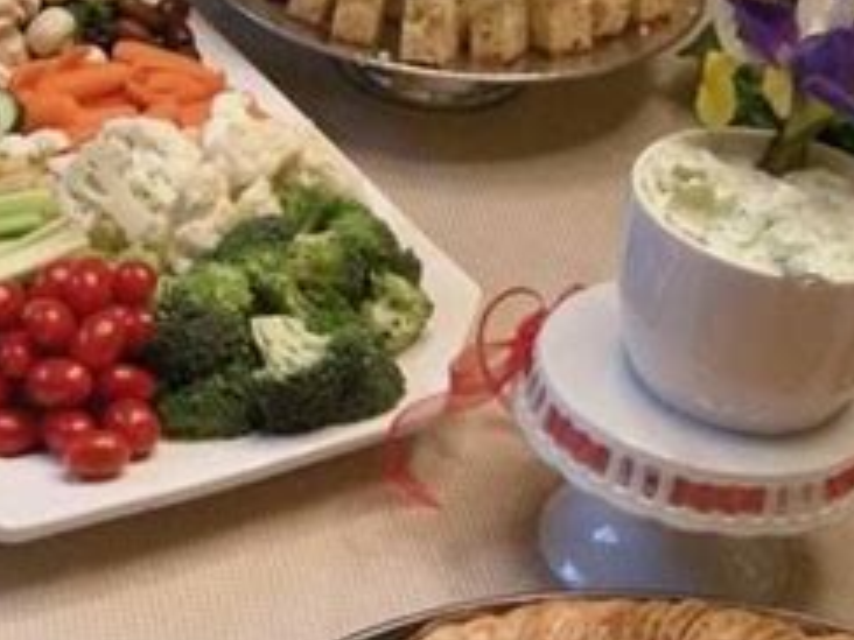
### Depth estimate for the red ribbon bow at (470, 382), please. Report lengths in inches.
Depth: 62.6 inches.

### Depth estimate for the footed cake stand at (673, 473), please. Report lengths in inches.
Depth: 56.3 inches.

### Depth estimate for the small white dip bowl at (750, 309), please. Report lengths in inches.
Depth: 55.1 inches.

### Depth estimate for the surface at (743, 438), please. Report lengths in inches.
Depth: 57.0 inches.

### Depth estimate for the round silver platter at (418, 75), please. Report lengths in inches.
Depth: 69.2 inches.

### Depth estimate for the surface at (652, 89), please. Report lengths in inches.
Depth: 75.8 inches.

